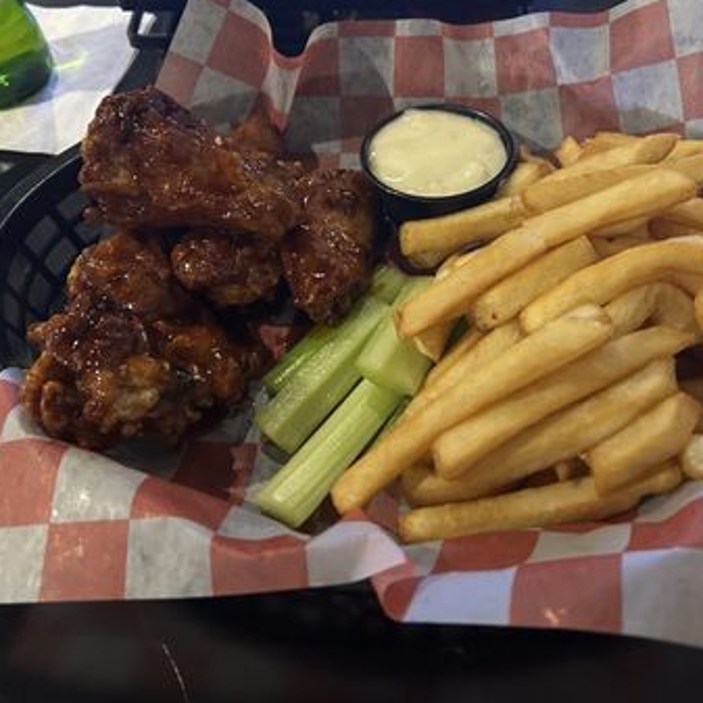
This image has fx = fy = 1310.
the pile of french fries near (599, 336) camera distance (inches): 13.1
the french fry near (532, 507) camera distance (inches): 13.4
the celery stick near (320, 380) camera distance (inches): 15.6
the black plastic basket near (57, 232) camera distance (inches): 17.4
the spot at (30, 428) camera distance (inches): 13.9
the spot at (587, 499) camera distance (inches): 13.3
